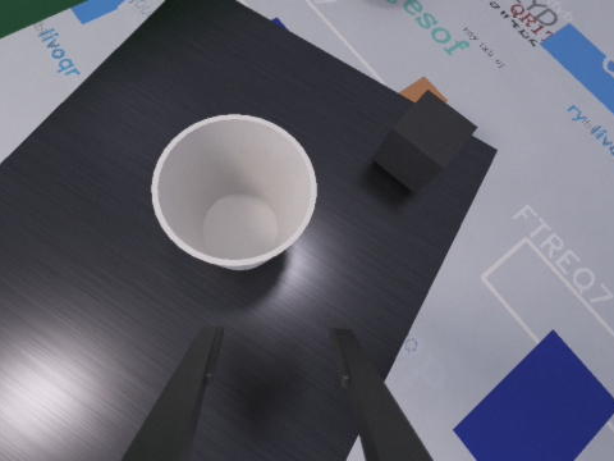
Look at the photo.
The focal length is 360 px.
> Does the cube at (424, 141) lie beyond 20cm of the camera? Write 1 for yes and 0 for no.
1
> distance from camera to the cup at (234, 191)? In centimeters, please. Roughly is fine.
27cm
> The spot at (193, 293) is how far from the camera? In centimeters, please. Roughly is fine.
25cm
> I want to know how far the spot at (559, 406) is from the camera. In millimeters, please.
267mm
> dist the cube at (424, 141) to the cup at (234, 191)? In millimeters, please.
140mm
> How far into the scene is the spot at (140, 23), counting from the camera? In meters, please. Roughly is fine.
0.31m
